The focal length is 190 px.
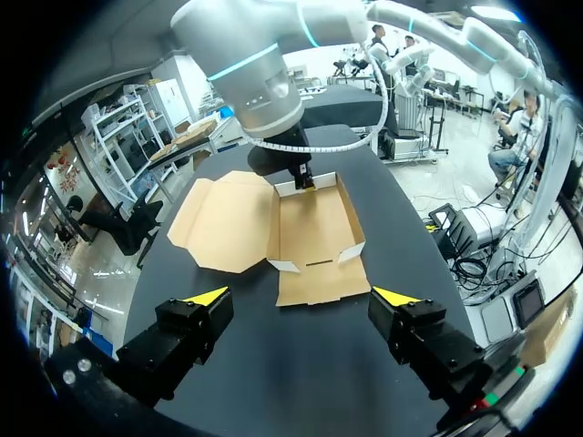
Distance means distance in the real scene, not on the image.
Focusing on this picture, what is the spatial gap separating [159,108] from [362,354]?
4.253m

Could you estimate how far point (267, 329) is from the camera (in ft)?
0.839

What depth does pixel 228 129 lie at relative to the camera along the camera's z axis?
3217mm

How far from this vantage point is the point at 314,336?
9.32 inches

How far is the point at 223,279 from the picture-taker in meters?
0.333

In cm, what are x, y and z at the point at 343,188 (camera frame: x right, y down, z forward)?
(9.2, -7.6, 39.0)

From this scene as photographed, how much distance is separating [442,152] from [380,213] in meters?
2.221

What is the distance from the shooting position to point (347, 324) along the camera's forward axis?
23.9cm

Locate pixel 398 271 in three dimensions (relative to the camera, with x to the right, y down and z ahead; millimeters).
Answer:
(158, 75, 273)

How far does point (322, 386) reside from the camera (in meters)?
0.183

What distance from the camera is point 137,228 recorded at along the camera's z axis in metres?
1.187

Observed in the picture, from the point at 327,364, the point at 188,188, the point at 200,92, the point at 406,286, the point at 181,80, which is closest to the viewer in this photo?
the point at 327,364

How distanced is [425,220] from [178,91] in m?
4.846

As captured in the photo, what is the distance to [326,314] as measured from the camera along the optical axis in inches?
10.08

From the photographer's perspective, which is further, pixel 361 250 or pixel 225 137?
pixel 225 137

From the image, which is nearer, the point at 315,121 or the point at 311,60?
the point at 315,121

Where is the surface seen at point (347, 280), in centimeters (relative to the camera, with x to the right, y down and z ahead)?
(7.4, 8.7, 28.3)

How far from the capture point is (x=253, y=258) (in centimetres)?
29.3

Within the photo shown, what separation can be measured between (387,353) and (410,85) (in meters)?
2.026

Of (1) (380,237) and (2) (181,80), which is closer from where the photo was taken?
(1) (380,237)

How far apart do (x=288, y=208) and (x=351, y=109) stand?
3.376ft

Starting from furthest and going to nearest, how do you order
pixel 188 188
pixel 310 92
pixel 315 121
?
pixel 310 92 > pixel 315 121 > pixel 188 188

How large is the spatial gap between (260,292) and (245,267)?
2.18 inches
